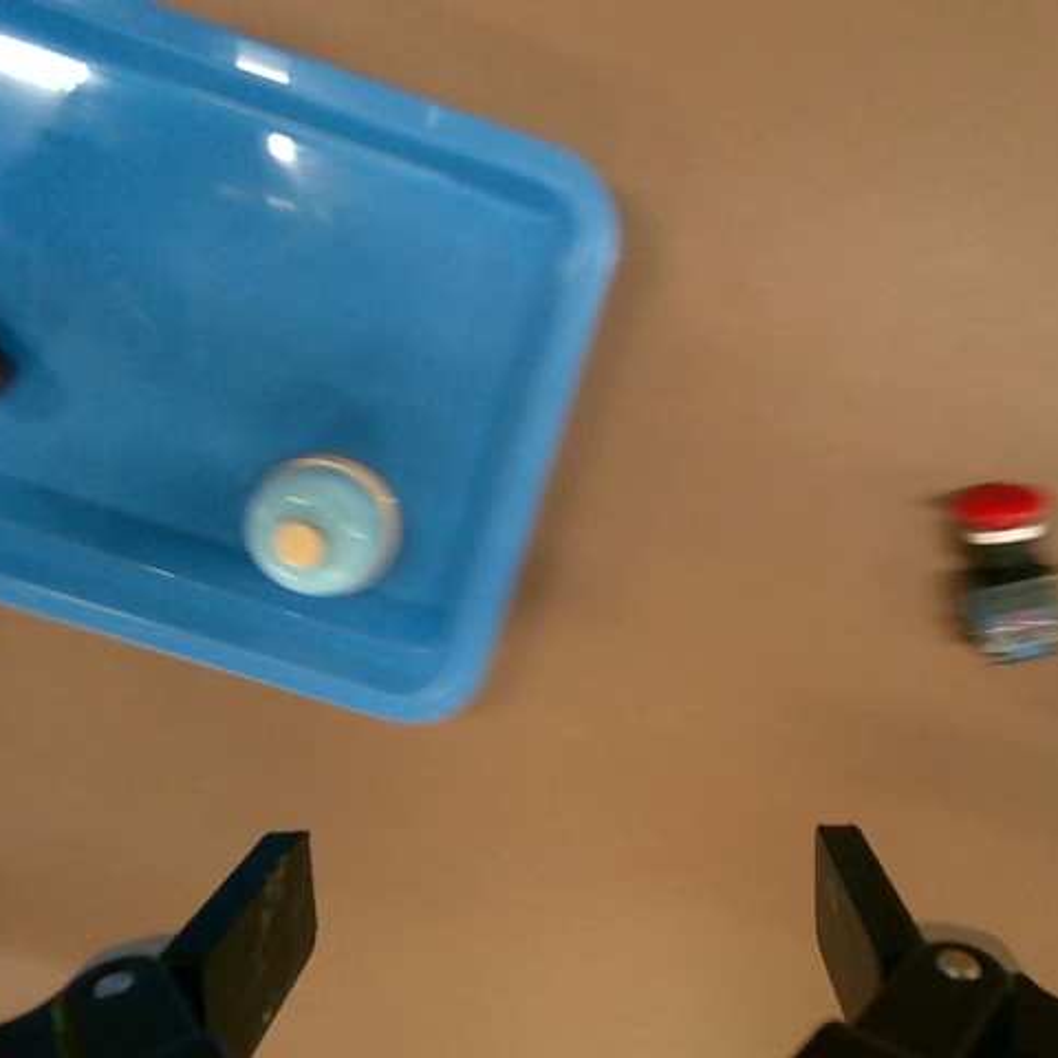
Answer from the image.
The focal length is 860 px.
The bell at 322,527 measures 6.7 cm across.
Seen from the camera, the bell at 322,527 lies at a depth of 36.4 cm.
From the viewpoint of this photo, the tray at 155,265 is 37.7 cm away.
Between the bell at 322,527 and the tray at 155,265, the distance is 14.3 cm.
